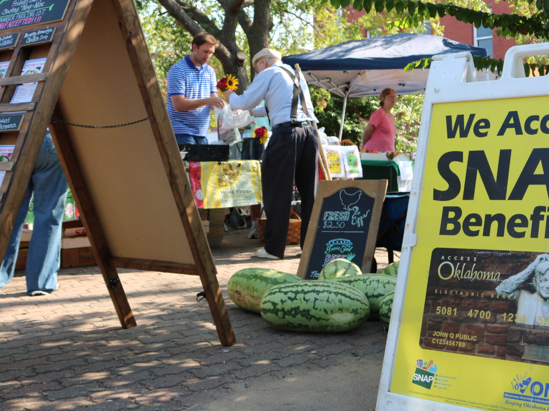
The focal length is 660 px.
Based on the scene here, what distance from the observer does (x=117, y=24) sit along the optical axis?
142 inches

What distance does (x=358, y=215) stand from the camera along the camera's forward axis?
18.8 ft

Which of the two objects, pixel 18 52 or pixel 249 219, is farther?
pixel 249 219

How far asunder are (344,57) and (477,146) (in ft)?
28.8

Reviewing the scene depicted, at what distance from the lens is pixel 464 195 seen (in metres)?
2.77

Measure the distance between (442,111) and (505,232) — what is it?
0.62 meters

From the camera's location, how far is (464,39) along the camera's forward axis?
82.8 ft

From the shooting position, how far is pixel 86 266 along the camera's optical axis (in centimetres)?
725

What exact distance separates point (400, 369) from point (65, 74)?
1.99 meters

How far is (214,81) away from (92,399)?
4692mm

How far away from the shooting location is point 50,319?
4.82 meters

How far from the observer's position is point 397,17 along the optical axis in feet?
18.3

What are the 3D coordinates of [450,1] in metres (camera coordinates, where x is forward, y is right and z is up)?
(16.58, 4.47, 5.18)

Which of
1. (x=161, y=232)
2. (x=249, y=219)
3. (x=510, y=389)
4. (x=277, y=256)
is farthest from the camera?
(x=249, y=219)

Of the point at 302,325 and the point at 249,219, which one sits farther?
the point at 249,219

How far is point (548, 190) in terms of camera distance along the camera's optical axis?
2601mm

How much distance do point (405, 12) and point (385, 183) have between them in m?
1.50

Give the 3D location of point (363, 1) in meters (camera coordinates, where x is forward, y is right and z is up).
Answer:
(4.38, 0.60, 1.37)

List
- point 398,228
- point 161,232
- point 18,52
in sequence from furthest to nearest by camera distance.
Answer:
point 398,228
point 161,232
point 18,52

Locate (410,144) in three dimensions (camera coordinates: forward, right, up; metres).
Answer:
(21.26, 4.37, 1.96)

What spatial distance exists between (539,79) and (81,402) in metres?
2.52

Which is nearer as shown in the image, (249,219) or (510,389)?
(510,389)

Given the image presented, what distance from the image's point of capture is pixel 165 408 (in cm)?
307
